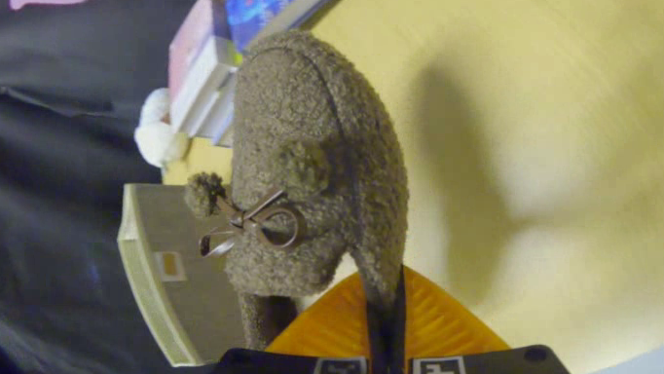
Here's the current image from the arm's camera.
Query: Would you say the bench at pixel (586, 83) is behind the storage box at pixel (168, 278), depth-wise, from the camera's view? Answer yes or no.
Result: No
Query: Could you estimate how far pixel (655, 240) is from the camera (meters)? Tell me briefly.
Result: In camera coordinates, pixel (655, 240) has a depth of 0.131 meters.
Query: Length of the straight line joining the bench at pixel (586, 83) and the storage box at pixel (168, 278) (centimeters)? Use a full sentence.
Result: Taking depth into account, the bench at pixel (586, 83) and the storage box at pixel (168, 278) are 44.5 centimeters apart.
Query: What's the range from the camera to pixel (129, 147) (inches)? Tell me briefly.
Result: The distance from the camera to pixel (129, 147) is 33.3 inches.
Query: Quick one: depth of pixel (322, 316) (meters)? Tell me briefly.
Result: The distance from the camera to pixel (322, 316) is 0.109 meters.
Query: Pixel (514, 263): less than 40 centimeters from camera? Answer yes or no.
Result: Yes
